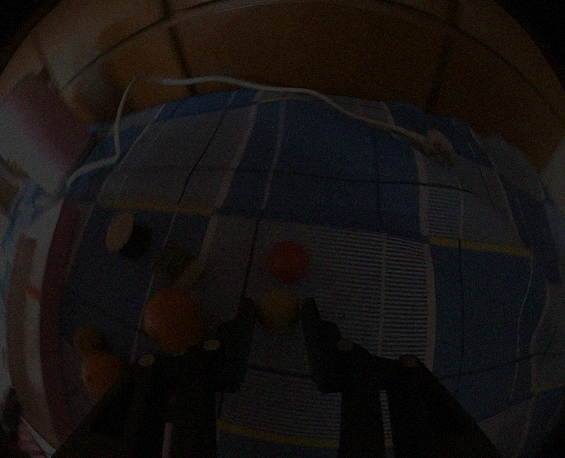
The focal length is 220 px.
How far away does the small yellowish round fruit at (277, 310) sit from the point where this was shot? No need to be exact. 11 centimeters
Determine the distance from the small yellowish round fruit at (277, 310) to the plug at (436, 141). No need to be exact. 23 centimeters
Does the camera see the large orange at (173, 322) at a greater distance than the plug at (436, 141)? no
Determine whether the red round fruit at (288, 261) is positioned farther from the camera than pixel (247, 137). no
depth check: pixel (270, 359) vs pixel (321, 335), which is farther pixel (270, 359)
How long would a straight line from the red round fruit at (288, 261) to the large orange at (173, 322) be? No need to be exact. 8 centimeters
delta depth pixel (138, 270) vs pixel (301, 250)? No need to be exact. 2 centimeters
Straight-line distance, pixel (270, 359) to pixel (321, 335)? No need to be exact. 5 centimeters
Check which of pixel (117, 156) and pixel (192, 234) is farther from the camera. pixel (117, 156)
